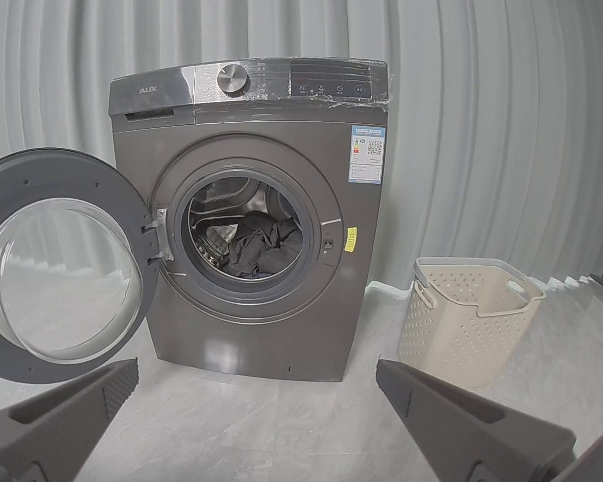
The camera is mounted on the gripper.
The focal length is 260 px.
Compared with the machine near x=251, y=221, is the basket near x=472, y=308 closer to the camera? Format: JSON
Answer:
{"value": true}
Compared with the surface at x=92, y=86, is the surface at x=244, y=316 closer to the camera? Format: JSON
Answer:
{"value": true}
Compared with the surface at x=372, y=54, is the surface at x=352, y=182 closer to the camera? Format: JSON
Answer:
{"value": true}
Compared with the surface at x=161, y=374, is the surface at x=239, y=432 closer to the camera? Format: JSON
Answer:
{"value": true}
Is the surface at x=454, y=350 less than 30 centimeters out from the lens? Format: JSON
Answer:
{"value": false}
